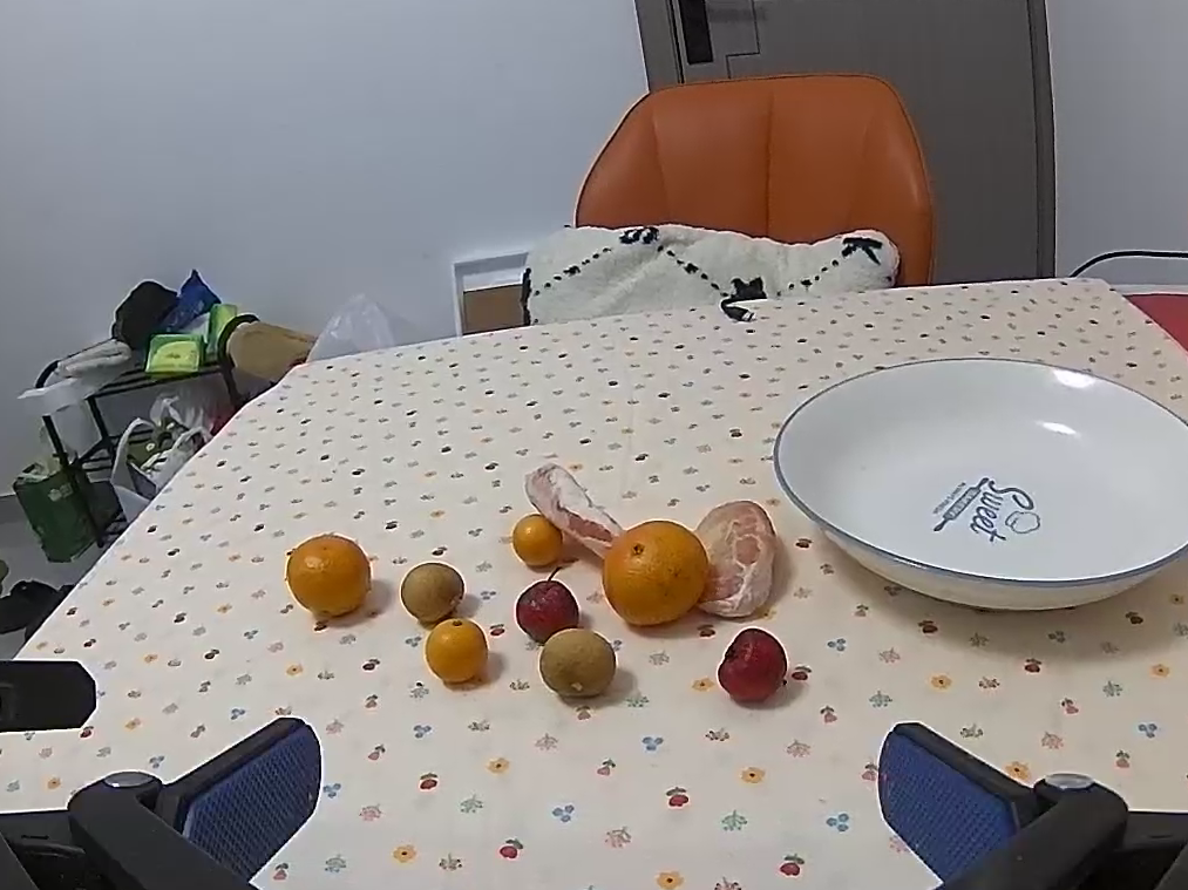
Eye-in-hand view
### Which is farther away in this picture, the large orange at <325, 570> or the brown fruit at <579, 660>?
The large orange is further away.

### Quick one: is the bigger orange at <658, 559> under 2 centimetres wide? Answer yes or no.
no

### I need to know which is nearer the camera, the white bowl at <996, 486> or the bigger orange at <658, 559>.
It looks like the bigger orange is nearer.

